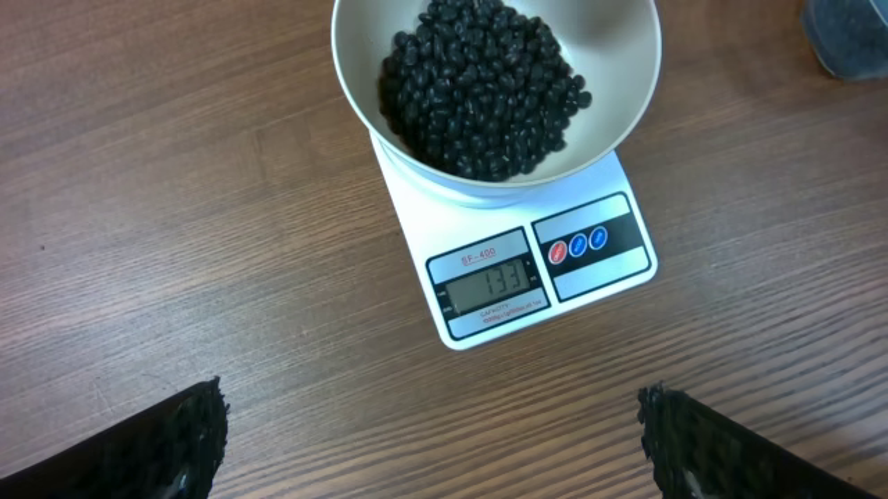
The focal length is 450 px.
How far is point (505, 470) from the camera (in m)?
0.287
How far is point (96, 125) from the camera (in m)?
0.321
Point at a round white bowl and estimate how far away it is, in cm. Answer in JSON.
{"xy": [605, 29], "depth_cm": 26.4}
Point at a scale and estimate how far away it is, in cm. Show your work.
Position in the image: (532, 254)
Opposite edges: (410, 246), (623, 171)
Apparent size = sqrt((623 - 410)^2 + (246 - 171)^2) = 226 px
True size ≈ 15.0 cm
Distance from the camera = focal length * true size / apparent size = 450 * 15.0 / 226 = 29.9 cm
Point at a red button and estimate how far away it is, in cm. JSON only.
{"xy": [559, 248], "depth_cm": 29.3}
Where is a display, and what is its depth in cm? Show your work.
Position in the image: (476, 290)
Opposite edges: (452, 300), (524, 272)
Apparent size = sqrt((524 - 452)^2 + (300 - 272)^2) = 77 px
True size ≈ 5.0 cm
Distance from the camera = focal length * true size / apparent size = 450 * 5.0 / 77 = 29.2 cm
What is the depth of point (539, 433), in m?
0.292
